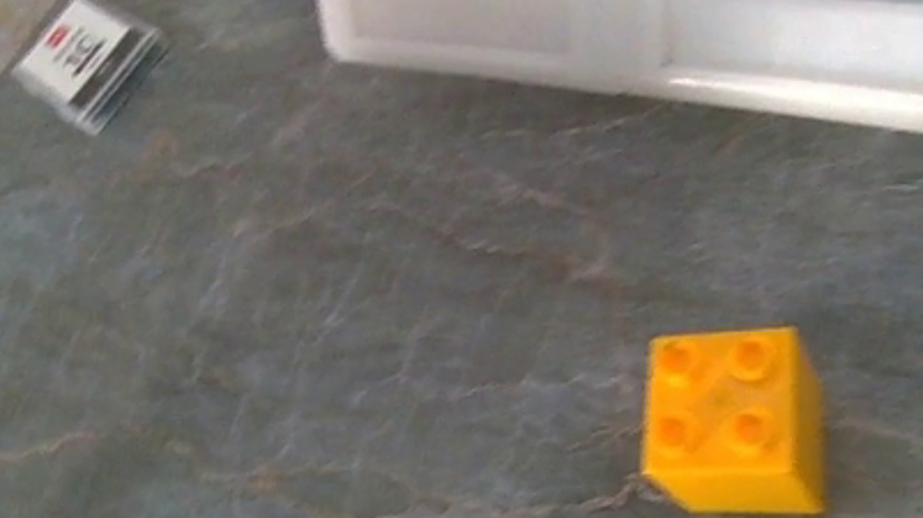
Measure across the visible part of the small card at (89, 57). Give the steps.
Actual size ≈ 5.4 cm
Endpoints: (52, 107), (120, 17)
Size in the image = √((120 − 52)² + (107 − 17)²) = 113 px
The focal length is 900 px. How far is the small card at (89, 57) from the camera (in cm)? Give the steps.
Distance = focal length × actual size / size in the image = 900 × 5.4 / 113 = 43.0 cm
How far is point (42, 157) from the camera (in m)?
0.427
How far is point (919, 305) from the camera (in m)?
0.222
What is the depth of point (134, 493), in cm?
30.6
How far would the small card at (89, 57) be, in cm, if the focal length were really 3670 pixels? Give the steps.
Distance = focal length × actual size / size in the image = 3670 × 5.4 / 113 = 175.4 cm
